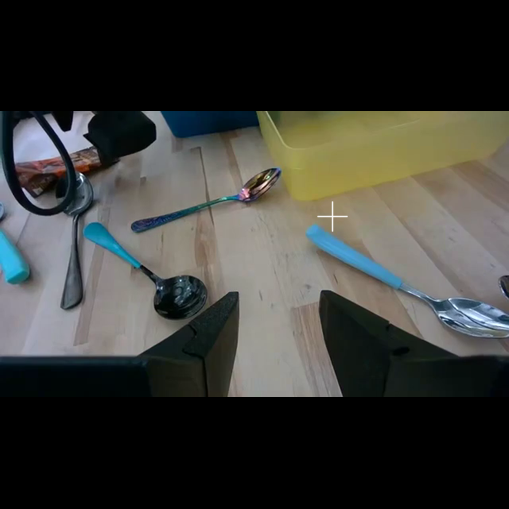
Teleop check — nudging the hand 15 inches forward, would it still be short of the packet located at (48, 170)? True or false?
false
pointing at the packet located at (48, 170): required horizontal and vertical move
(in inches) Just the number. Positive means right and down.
-11.4, -1.9
